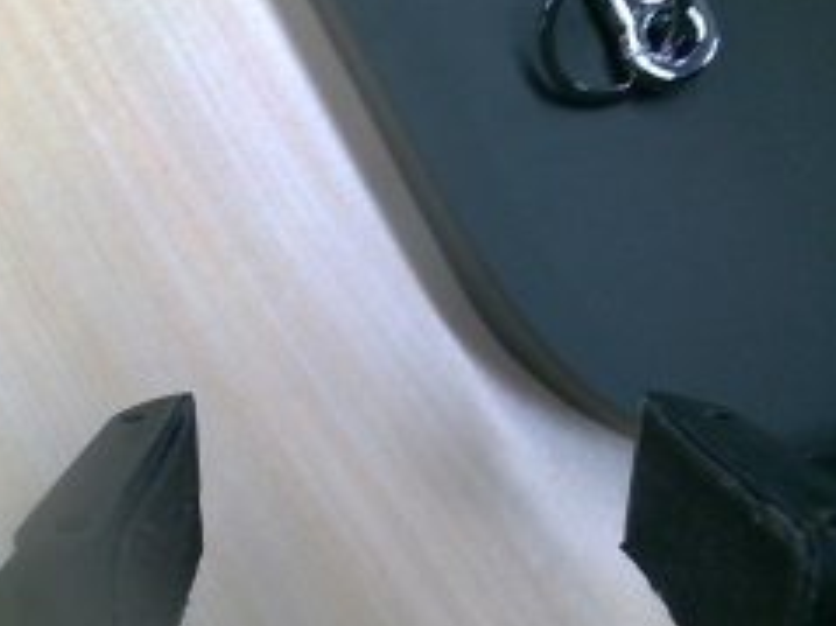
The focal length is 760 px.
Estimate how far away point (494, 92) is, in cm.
16.0
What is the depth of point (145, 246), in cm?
16.1
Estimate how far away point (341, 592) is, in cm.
16.4
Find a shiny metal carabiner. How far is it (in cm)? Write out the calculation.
Pixel: (655, 26)
Endpoints: (540, 43), (718, 43)
Span in the image = 718 - 540 = 178 px
Real span ≈ 3.7 cm
Depth = focal length · real span / span in the image = 760 · 3.7 / 178 = 15.8 cm
